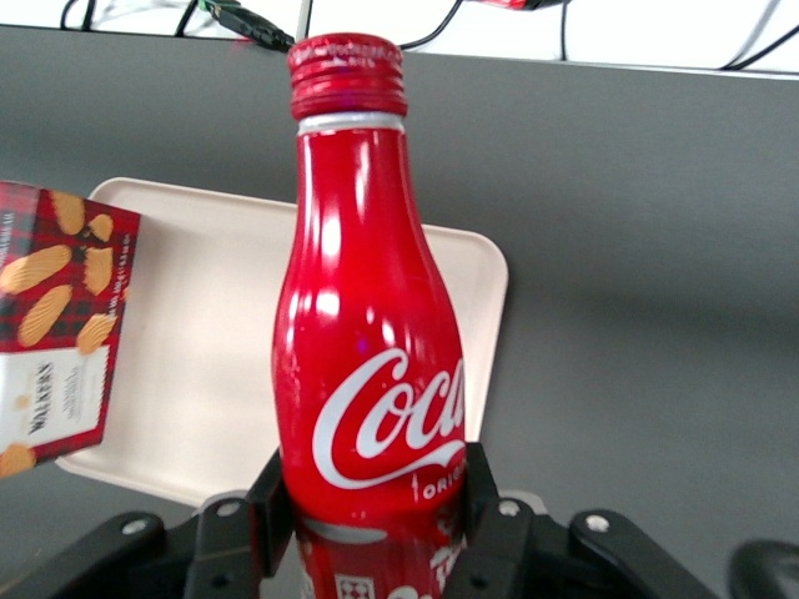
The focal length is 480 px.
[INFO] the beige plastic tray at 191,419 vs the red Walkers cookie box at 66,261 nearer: The red Walkers cookie box.
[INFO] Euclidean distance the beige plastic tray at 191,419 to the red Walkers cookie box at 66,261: 15.8cm.
